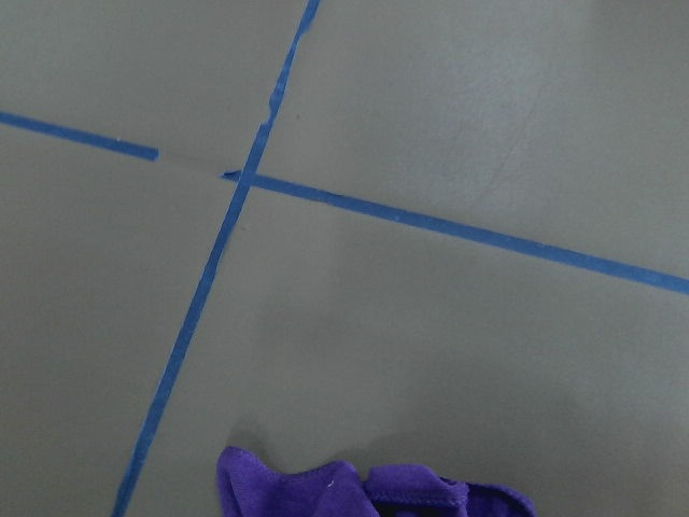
The actual distance between point (x=347, y=379) and point (x=304, y=361) is close to 2.6cm.
By my estimate, point (x=201, y=242) is 29.4cm from the camera.
The segment joining point (x=176, y=383) and point (x=82, y=246) has a length of 10.4cm.
The camera sees point (x=304, y=361) at a depth of 27.3cm.
Seen from the camera, point (x=82, y=246) lies at a depth of 30.1cm.
